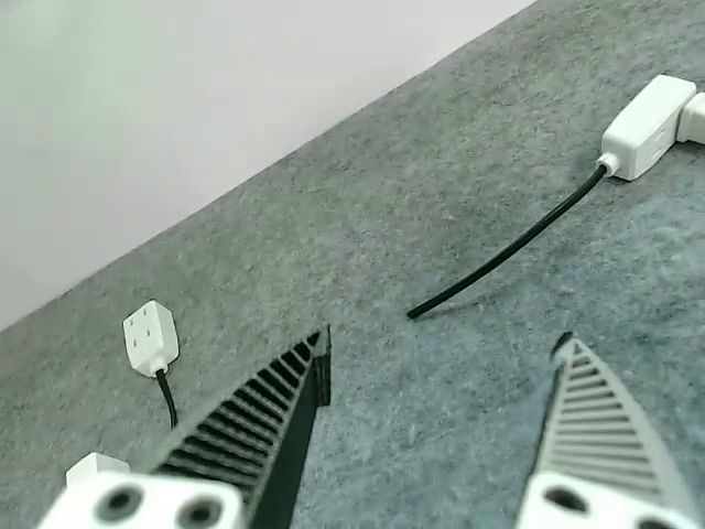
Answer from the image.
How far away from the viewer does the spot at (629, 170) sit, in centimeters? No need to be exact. Approximately 25cm
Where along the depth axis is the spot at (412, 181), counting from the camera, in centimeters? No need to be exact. Approximately 34cm
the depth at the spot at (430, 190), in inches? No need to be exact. Approximately 13in
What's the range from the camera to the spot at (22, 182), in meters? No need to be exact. Approximately 0.41m
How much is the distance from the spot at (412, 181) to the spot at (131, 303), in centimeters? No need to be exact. Approximately 25cm
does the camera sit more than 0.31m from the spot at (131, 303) Yep
